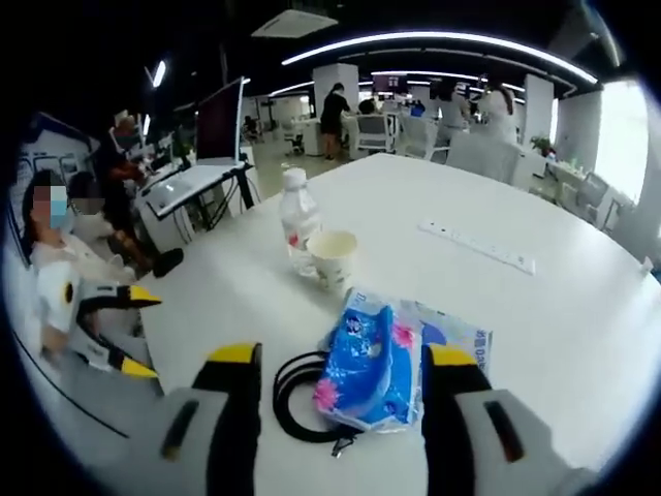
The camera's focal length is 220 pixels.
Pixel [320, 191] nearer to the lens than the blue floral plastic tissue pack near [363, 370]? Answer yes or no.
No.
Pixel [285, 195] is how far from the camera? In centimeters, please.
29.5 centimeters.
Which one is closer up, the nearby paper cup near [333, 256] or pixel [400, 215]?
The nearby paper cup near [333, 256].
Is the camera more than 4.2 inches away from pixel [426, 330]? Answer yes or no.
Yes.
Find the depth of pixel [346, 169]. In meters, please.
0.832 meters.
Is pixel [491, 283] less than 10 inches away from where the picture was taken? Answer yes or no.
No.
